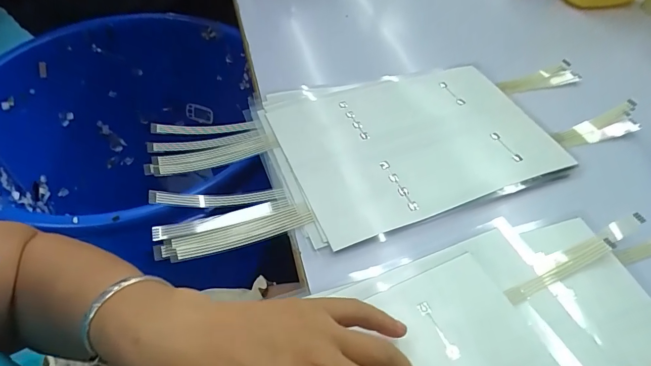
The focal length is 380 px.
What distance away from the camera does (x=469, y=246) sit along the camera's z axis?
304 mm

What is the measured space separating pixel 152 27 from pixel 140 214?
1.539ft

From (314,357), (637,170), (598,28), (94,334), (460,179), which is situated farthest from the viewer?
(598,28)

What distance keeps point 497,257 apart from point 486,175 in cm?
8.0

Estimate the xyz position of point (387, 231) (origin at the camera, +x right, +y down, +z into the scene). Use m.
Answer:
(0.050, 0.039, 0.307)

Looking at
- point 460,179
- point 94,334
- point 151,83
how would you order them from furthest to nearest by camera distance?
point 151,83 → point 460,179 → point 94,334

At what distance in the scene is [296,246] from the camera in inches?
11.68

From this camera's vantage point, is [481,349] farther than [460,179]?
No

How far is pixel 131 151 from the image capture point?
0.948m

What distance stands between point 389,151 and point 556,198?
15.8cm

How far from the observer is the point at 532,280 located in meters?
0.289

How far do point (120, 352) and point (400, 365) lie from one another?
5.93 inches

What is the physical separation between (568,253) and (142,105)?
2.942 feet

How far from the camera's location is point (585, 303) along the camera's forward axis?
28.0 centimetres

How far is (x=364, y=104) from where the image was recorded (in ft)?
1.278

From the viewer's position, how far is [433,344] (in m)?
0.255

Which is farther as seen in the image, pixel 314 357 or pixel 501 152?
pixel 501 152

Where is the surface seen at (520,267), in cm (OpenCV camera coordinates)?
(15.0, 6.5, 29.4)

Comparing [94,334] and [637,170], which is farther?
[637,170]

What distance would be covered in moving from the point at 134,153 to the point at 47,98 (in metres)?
0.218

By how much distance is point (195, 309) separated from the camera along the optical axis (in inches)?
8.25

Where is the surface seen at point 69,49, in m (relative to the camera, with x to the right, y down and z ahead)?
(-0.526, -0.274, 0.785)

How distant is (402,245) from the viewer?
30.1 cm
